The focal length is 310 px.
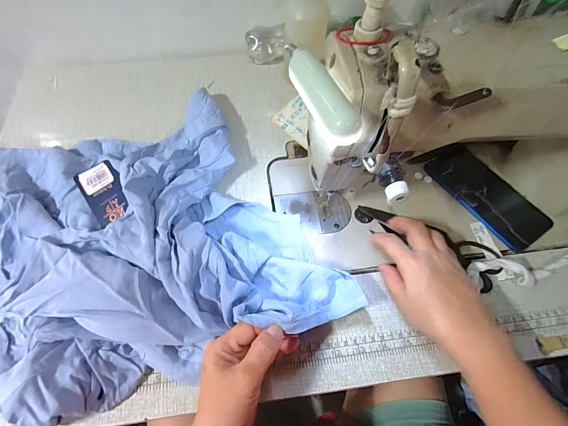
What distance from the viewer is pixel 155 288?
0.310 meters

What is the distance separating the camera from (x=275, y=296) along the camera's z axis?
0.334 meters

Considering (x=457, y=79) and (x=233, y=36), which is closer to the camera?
(x=457, y=79)

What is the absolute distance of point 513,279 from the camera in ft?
1.208

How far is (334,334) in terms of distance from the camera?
33.4 cm

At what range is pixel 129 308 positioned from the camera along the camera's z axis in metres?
0.285

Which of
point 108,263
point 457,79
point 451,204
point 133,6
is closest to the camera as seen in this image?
point 457,79

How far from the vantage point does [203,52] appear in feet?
1.731

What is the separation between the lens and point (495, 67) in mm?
220

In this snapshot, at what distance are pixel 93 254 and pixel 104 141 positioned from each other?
0.202 metres

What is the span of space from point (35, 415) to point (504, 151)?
2.026ft

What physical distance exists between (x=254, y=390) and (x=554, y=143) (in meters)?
0.416

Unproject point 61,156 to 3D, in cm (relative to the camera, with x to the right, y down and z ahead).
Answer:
(-29.4, -7.4, 40.2)

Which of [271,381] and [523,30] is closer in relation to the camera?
[523,30]

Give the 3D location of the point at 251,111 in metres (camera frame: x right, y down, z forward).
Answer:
(-0.051, -0.158, 0.488)

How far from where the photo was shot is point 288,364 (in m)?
0.316

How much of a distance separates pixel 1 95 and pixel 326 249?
2.023 ft

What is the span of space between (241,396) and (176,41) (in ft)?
1.741

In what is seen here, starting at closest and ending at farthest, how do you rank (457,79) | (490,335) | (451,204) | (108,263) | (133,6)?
1. (457,79)
2. (490,335)
3. (108,263)
4. (451,204)
5. (133,6)

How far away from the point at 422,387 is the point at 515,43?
454mm

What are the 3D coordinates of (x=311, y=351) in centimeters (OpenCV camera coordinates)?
(2.8, 14.4, 32.5)

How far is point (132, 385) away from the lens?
0.294 meters
